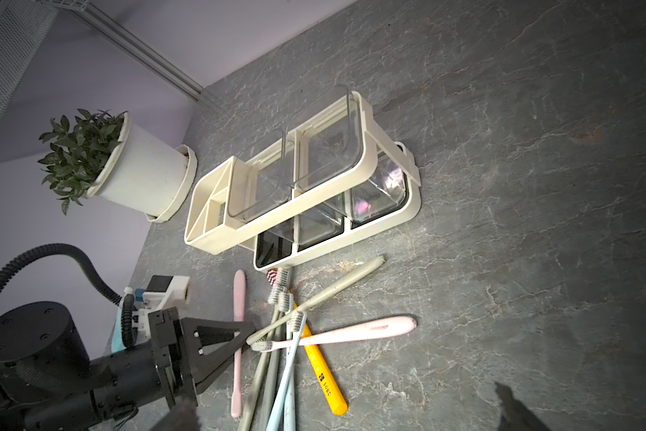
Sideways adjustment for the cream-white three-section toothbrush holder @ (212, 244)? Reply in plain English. About 14.3 centimetres left.
